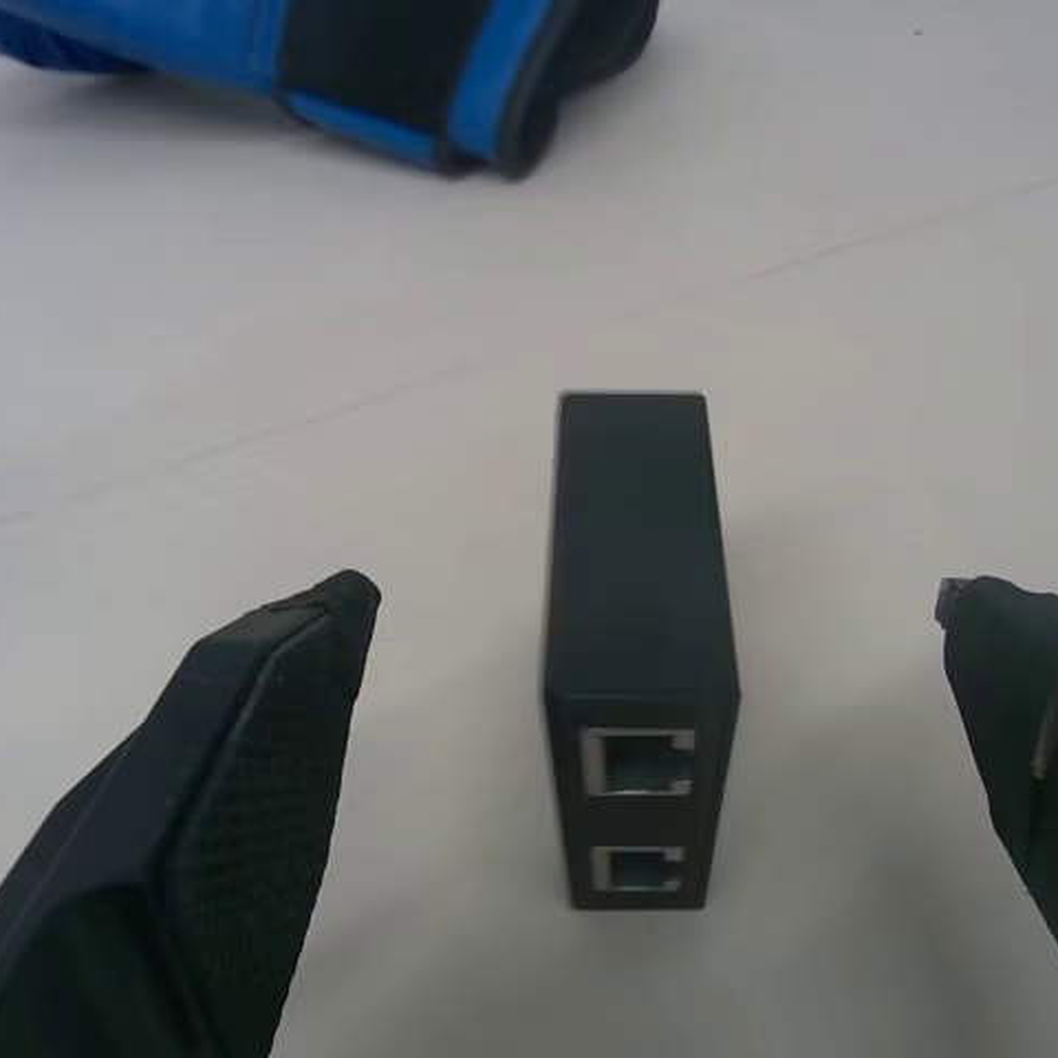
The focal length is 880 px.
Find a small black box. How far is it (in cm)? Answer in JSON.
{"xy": [642, 662], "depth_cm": 8.7}
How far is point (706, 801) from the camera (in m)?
0.097
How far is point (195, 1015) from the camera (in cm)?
6.1
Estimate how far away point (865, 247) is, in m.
0.218
